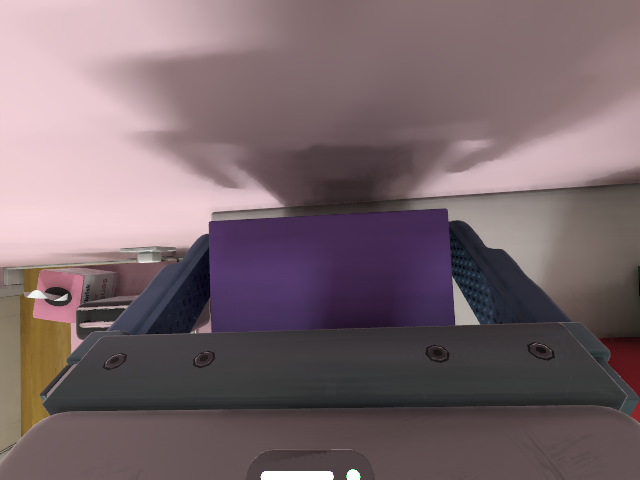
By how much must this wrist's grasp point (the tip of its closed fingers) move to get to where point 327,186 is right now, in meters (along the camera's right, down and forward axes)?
(-0.001, -0.035, 0.035)

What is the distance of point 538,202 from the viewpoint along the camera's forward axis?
9.79 inches

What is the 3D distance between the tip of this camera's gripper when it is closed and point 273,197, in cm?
7.8

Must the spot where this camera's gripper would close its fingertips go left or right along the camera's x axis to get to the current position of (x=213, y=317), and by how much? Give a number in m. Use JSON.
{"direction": "left", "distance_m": 0.045}

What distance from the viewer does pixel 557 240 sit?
24.6 centimetres

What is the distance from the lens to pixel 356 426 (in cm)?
5.4

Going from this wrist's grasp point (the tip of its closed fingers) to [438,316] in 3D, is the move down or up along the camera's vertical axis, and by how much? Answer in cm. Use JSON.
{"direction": "down", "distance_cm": 2.5}

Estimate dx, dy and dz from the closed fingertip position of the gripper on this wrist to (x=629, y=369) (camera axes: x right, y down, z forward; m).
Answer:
(0.166, 0.069, 0.015)

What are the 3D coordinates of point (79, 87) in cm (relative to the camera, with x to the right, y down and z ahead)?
(-5.7, -3.6, 7.6)

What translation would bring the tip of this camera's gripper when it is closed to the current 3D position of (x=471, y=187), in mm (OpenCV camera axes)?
(102, -40, 64)

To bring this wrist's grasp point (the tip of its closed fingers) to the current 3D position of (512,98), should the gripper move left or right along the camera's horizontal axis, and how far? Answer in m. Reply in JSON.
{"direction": "right", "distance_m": 0.051}

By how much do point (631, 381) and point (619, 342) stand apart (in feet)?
0.271

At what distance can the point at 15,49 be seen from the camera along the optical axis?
6.2 centimetres

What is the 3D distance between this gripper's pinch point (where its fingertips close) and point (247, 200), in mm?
92

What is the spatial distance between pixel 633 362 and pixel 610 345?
3.7 centimetres

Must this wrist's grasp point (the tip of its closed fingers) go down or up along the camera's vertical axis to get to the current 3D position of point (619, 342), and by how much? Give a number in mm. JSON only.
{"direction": "down", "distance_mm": 70}

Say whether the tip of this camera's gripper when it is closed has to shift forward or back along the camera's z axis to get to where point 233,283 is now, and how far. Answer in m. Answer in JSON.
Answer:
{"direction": "back", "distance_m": 0.042}

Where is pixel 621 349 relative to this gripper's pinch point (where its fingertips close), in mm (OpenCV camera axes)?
(193, 70, 48)

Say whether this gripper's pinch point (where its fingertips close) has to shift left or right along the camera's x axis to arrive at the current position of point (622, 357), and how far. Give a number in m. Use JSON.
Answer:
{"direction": "right", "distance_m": 0.180}
